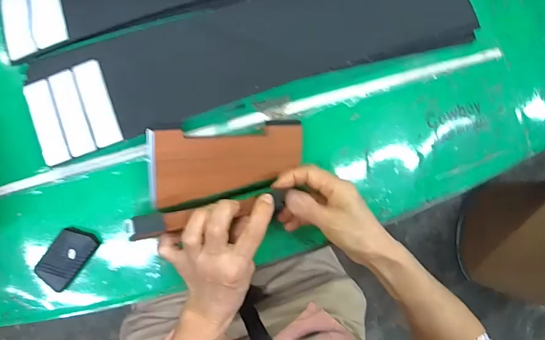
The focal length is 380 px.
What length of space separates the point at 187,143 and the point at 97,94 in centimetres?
10.5

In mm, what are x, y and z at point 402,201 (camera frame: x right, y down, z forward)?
(156, 38, 435)

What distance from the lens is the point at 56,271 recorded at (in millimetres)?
333

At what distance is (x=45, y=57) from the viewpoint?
338 mm

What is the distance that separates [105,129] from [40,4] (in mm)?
171

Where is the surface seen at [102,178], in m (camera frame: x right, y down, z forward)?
(-0.175, 0.010, 0.366)

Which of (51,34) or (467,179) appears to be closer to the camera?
(51,34)

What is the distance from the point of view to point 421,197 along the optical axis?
0.44m

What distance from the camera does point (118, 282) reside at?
1.186 ft

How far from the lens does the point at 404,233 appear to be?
132.8 cm

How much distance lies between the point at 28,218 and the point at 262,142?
261 mm

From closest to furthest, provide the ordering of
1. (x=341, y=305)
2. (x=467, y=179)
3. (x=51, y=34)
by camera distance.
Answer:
(x=51, y=34)
(x=467, y=179)
(x=341, y=305)

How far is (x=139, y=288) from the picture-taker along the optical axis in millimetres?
368

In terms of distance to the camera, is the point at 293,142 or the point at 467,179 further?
the point at 467,179

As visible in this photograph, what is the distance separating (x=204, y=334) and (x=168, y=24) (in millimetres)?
316

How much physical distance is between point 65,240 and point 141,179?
0.10m

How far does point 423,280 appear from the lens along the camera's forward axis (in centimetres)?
34.3

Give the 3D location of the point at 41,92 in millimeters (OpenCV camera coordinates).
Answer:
(-233, -79, 330)

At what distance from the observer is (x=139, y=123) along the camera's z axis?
0.36 m

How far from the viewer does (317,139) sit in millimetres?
419

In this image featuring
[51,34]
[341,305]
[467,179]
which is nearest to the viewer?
[51,34]

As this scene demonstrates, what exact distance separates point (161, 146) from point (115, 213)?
0.09 meters
